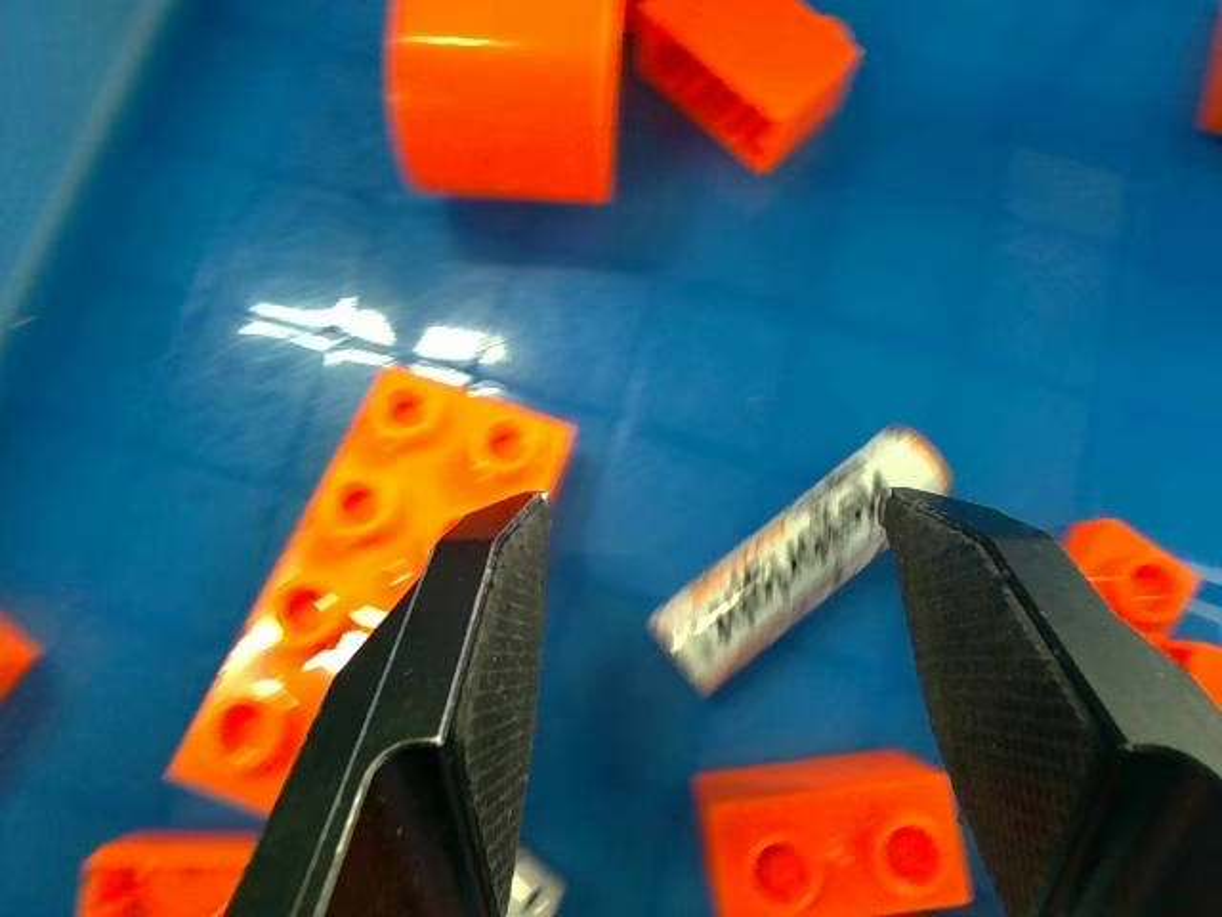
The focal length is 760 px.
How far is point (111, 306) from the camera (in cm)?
12.4
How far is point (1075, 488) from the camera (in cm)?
12.4
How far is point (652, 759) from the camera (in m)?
0.11
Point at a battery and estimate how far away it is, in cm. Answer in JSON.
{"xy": [728, 616], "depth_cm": 11.1}
